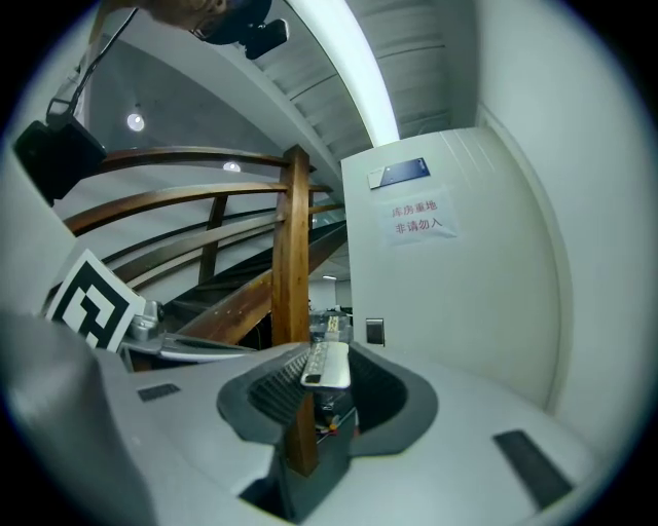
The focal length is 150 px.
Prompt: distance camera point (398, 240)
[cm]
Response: 59.4 centimetres

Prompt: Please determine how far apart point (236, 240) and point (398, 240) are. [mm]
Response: 2058 millimetres

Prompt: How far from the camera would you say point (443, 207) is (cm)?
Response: 52.4 centimetres

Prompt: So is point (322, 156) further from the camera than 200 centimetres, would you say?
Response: nope

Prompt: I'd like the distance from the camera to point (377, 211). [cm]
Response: 65.8 centimetres

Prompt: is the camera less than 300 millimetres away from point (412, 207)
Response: nope

